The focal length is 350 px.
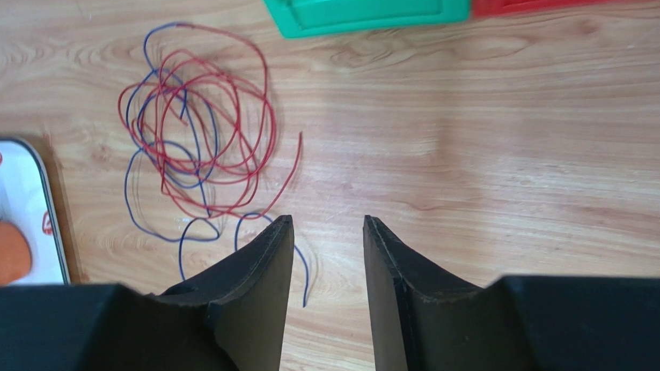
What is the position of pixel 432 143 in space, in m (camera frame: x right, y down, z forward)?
(0.073, -0.030, 0.247)

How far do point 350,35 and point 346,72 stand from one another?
2.6 centimetres

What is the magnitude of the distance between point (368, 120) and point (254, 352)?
0.679 ft

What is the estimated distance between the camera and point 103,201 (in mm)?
386

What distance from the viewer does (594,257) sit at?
8.89 inches

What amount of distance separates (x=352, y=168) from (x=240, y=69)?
0.126m

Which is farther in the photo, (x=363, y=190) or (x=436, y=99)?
(x=363, y=190)

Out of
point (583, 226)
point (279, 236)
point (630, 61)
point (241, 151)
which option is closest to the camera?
point (279, 236)

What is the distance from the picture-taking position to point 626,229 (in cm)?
21.6

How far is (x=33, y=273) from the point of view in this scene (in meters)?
0.461

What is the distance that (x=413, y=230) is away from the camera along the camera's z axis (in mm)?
265

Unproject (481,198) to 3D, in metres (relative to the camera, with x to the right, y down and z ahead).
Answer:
(0.107, 0.009, 0.243)

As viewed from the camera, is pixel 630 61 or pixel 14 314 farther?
pixel 630 61

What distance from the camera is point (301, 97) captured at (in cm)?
27.5

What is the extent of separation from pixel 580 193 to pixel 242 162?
24.4cm

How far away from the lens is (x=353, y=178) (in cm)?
27.4

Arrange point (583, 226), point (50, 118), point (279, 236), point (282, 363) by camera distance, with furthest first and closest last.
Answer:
1. point (50, 118)
2. point (282, 363)
3. point (583, 226)
4. point (279, 236)

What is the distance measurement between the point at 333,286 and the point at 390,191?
3.97 inches

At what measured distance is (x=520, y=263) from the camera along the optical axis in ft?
0.797

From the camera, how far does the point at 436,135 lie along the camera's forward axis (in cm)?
24.5

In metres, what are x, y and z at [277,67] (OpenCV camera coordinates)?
(-0.042, -0.095, 0.276)

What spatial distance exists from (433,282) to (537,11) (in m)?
0.210
